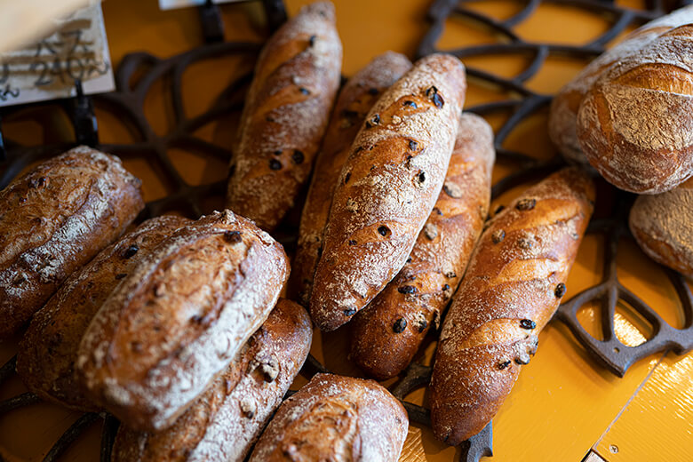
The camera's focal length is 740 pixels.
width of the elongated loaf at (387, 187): 6.0 centimeters
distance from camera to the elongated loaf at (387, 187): 44.7 centimeters
